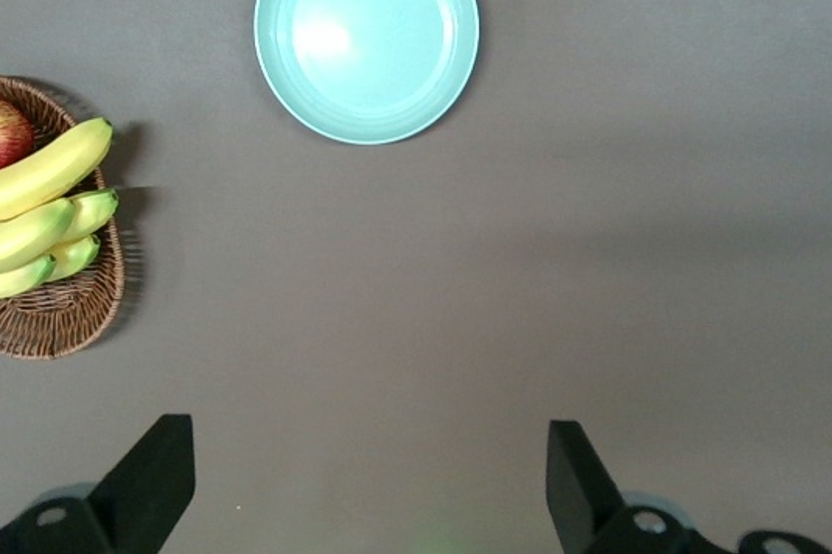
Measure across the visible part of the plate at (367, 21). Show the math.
Physical size ~ 19.7 cm
Edge pixels: (255, 27), (478, 27)
Apparent size = 478 - 255 = 223 px
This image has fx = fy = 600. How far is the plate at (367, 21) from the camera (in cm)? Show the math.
Depth = focal length * physical size / apparent size = 600 * 19.7 / 223 = 53.0 cm
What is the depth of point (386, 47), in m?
0.551
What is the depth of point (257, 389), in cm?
63.9
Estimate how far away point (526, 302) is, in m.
0.614
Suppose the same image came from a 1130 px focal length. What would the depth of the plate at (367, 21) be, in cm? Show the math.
Depth = focal length * physical size / apparent size = 1130 * 19.7 / 223 = 99.8 cm
